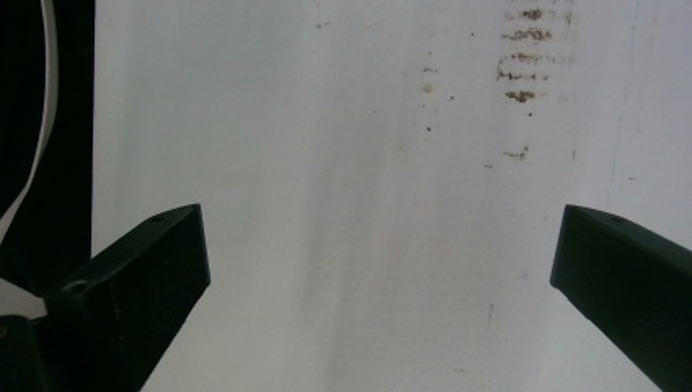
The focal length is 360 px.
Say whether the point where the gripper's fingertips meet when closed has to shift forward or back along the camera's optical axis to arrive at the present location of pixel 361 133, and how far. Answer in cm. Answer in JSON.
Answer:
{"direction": "forward", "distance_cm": 8.8}

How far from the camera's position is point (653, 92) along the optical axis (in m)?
0.20

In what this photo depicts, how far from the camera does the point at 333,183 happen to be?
0.667 ft

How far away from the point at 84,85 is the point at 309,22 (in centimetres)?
12.9

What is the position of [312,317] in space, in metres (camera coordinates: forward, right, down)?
(0.211, -0.020, 0.073)

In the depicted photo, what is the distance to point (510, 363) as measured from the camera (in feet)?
0.72

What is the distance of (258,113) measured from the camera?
19.8 centimetres

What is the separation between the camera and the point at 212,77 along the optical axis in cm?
19.5

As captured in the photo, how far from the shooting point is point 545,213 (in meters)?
0.21

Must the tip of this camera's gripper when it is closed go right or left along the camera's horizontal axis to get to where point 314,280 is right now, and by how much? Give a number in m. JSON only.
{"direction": "left", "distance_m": 0.027}

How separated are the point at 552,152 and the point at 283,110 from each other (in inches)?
6.19

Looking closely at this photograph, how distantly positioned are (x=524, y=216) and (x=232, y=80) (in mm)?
185

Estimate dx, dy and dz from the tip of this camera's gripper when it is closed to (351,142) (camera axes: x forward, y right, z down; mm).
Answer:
(89, -5, -36)

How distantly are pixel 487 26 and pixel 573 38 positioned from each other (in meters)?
0.05

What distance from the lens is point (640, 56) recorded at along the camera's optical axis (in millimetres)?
202

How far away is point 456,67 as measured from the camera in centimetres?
19.9

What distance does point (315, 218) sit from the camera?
205 mm

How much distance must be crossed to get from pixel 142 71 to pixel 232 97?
5.1 centimetres

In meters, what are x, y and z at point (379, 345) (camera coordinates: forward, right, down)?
(0.214, 0.021, 0.091)

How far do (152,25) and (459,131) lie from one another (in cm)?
17.9

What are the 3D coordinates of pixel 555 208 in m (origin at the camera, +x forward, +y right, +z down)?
(0.210, 0.125, 0.008)

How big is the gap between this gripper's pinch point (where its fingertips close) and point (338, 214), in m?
0.09
